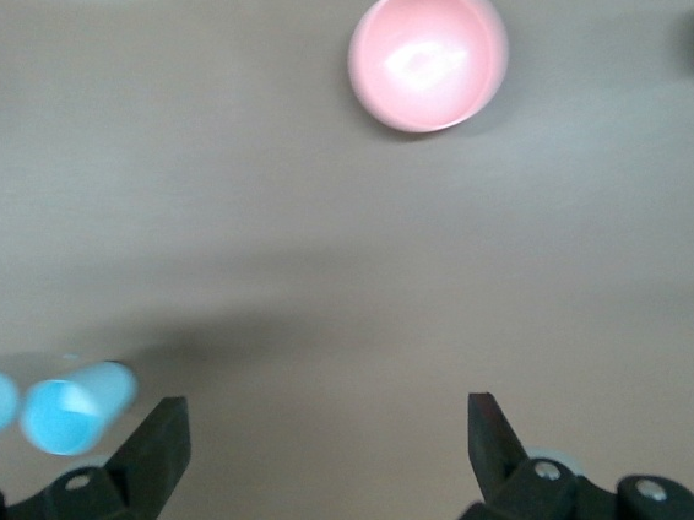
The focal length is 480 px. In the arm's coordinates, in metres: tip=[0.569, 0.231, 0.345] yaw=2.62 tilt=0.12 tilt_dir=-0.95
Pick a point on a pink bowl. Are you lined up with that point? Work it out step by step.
Pink bowl: at (428, 53)
Where the gripper would land: (383, 262)
Offset right in the picture ~ 0.046 m
Offset up in the picture ~ 0.211 m
Picture right, in the arm's axes = (cos(yaw), sin(yaw)) = (cos(2.62), sin(2.62)) = (-0.867, 0.498)
Picture up, in the arm's axes = (-sin(yaw), cos(yaw)) = (-0.498, -0.867)
Move = offset right * picture right + offset up * picture up = 0.046 * (-0.867, 0.498) + 0.211 * (-0.498, -0.867) = (-0.145, -0.160) m
New position = tip + move = (0.569, 0.231) + (-0.145, -0.160) = (0.424, 0.071) m
Distance to move = sqrt((-0.145)**2 + (-0.160)**2) = 0.216 m
Lined up (within 0.02 m)? 0.216 >= 0.02, so no
